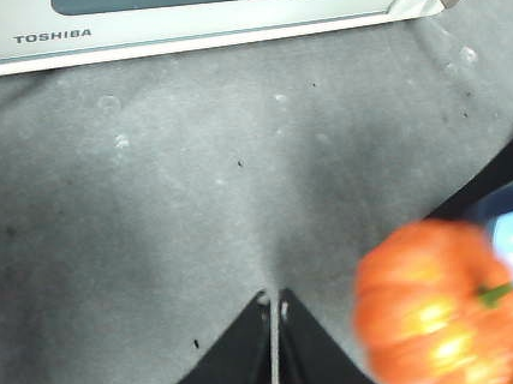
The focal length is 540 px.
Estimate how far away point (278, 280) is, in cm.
34.8
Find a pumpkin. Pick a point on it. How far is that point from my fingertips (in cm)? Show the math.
Where the fingertips would meet: pixel (280, 306), depth ≈ 12.3 cm
Pumpkin: pixel (443, 318), depth ≈ 20.2 cm
Forward = object depth − fingertip depth = 20.2 − 12.3 = 7.9 cm
Right of the fingertips ≈ 6.1 cm
Down from the fingertips ≈ 2.3 cm
Straight-line distance = √(forward² + right² + down²) = √(7.9² + 6.1² + 2.3²) = 10.2 cm
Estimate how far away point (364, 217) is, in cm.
39.0
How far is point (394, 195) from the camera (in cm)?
40.9
